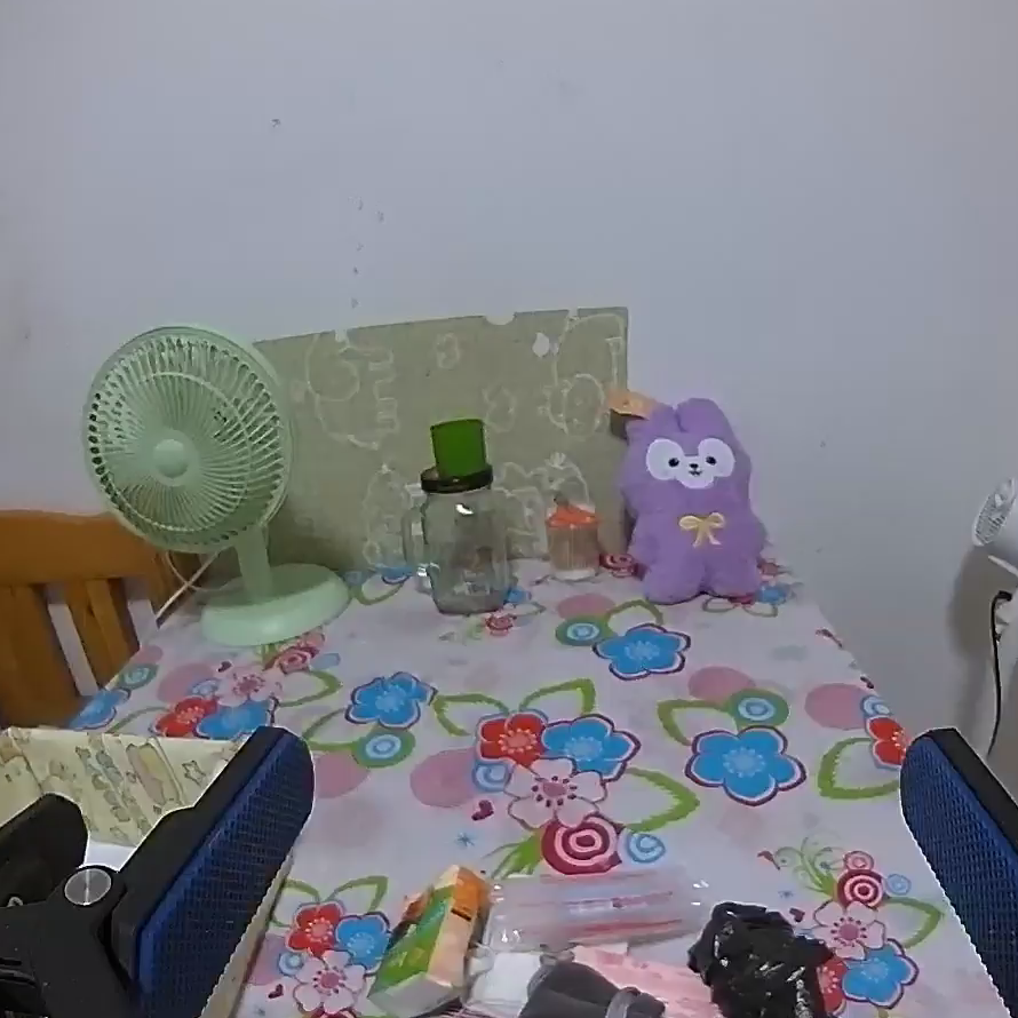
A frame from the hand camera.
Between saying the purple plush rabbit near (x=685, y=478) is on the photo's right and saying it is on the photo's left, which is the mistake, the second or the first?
the second
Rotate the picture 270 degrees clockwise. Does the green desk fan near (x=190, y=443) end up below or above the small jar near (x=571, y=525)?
below
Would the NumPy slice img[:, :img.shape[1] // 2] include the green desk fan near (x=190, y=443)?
yes
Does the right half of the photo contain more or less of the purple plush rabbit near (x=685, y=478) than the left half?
more
